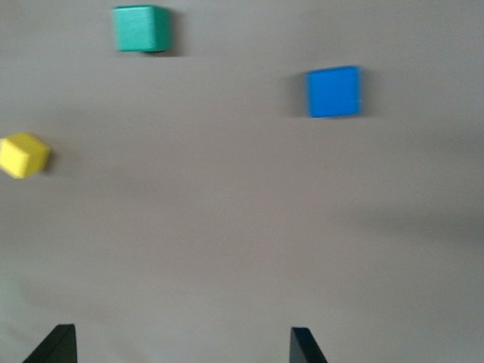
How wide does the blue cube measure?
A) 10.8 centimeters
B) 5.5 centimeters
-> B)
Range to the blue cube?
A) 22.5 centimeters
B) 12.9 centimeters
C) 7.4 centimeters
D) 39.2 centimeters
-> D)
